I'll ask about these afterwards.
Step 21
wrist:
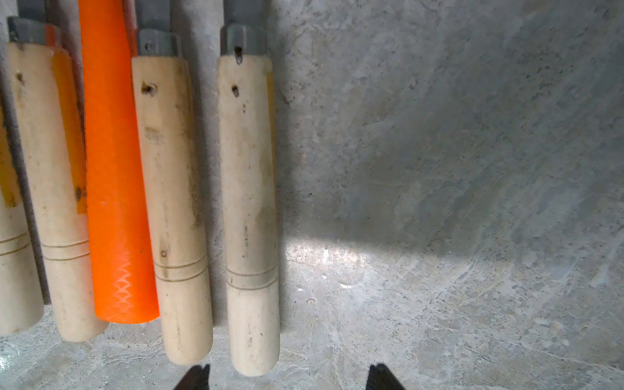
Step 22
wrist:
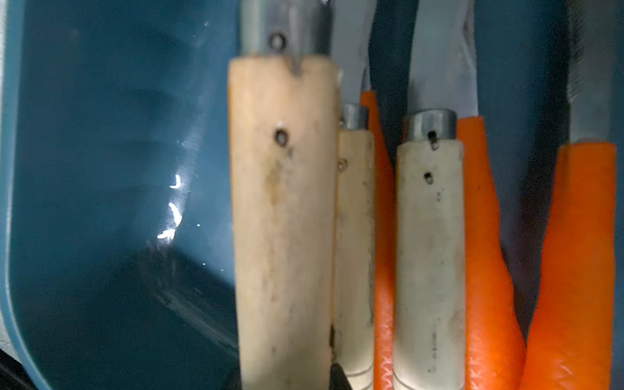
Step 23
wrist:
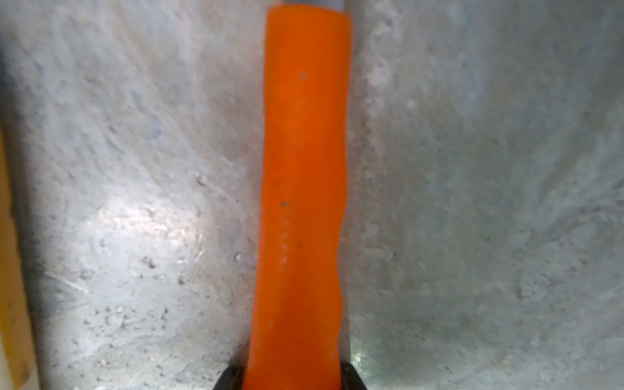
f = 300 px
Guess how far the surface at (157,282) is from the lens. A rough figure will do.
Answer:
~75 millimeters
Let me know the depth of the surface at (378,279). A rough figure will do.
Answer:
~82 millimeters
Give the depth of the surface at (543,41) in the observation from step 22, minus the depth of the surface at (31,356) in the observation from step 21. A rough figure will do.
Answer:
-53 millimeters
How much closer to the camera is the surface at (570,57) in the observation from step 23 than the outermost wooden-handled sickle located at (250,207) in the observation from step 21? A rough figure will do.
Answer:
42 millimeters
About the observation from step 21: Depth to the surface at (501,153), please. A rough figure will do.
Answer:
~126 millimeters
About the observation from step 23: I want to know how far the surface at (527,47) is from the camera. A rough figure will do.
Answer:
~67 millimeters
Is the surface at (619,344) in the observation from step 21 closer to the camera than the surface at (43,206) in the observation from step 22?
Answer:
no
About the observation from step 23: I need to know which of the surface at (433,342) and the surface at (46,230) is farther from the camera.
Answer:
the surface at (433,342)
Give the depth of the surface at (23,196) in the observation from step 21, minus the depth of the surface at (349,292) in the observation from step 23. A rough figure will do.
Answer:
56 millimeters
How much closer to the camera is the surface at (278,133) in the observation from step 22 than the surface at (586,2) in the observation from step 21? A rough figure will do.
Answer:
52 millimeters
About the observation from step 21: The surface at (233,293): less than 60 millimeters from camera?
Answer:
no
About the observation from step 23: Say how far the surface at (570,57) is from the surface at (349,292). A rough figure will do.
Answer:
~68 millimeters
